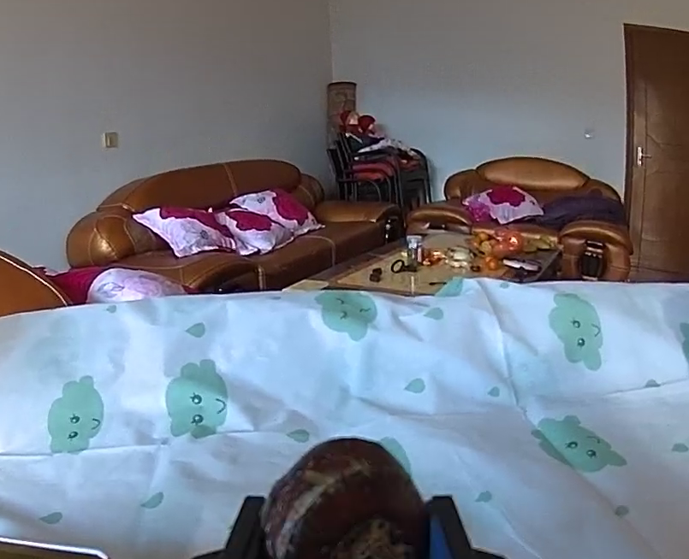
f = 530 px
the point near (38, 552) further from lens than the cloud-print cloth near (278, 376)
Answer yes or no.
no

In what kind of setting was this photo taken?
The photo was taken indoors, in what appears to be a living room.

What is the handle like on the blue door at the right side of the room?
The door is brown rather than blue, and it has a silver-coloured lever handle.

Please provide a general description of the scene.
A gripper holds a dark brown, rounded object in front of a white cloth printed with smiling green shapes. Beyond the cloth is a room with brown sofas, pink and white pillows, and a low table covered with various items. Stacked chairs stand in the far corner, and a brown door is on the right.

